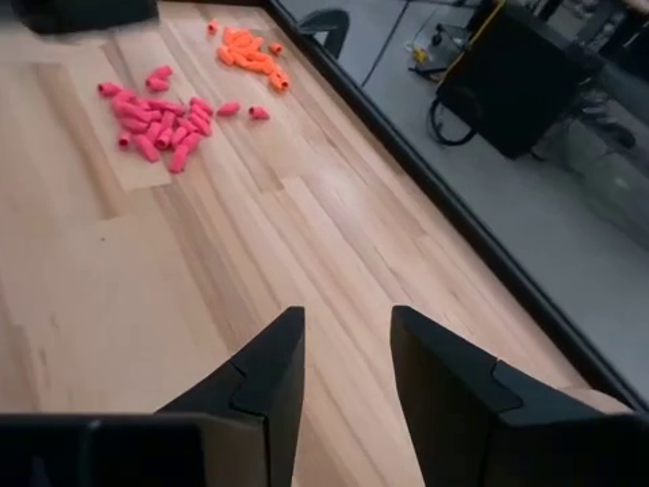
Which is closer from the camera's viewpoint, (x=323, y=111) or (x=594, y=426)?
(x=594, y=426)

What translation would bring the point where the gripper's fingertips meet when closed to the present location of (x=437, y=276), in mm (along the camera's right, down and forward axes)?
(95, 11, 294)

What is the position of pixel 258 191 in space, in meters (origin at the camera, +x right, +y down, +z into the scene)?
(-0.059, -0.047, 0.393)

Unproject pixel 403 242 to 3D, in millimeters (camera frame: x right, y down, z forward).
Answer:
(74, -1, 417)

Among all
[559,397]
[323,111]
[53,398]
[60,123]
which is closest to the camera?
[559,397]

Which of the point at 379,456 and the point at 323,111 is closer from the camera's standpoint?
the point at 379,456

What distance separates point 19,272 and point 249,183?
0.191m

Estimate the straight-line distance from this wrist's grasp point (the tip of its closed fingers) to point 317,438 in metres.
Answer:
0.190

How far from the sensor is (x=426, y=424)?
0.275 feet

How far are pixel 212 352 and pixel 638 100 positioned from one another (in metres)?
2.547

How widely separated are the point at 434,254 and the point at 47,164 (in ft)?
1.112

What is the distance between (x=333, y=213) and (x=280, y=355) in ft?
1.104

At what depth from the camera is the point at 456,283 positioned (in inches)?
16.02

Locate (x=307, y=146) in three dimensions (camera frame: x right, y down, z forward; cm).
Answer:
(-1.8, -10.1, 46.0)

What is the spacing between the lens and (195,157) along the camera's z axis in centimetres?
39.1

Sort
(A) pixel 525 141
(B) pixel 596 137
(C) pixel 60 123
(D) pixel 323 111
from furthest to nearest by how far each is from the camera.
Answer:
1. (B) pixel 596 137
2. (A) pixel 525 141
3. (D) pixel 323 111
4. (C) pixel 60 123

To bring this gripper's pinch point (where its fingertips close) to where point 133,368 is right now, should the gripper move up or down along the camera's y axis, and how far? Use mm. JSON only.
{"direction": "down", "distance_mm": 55}

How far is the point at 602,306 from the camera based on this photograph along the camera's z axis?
6.021ft

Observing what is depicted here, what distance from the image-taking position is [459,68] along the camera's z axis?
7.560 ft

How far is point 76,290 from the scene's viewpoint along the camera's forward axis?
0.275 metres

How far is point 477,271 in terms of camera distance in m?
0.430

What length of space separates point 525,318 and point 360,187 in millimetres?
199

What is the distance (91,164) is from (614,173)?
310.6 cm

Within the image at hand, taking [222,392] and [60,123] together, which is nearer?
[222,392]

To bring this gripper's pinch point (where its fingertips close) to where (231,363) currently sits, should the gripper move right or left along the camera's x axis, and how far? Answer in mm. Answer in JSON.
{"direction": "left", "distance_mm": 23}

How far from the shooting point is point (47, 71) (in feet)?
1.301

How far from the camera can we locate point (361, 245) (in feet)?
1.293
